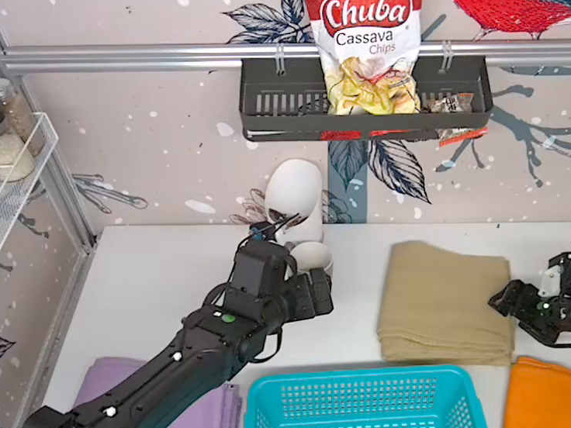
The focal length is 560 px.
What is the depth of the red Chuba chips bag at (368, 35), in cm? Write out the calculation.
Edges: (315, 35), (420, 35)
Physical size: about 15.7 cm
Size in the image = 420 - 315 = 105 px
Distance = focal length * physical size / size in the image = 560 * 15.7 / 105 = 83.7 cm
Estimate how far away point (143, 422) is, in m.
0.50
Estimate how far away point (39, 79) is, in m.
0.99
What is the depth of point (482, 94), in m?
0.93
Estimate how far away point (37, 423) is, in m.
0.47
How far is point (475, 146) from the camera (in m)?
1.16
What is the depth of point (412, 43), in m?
0.85
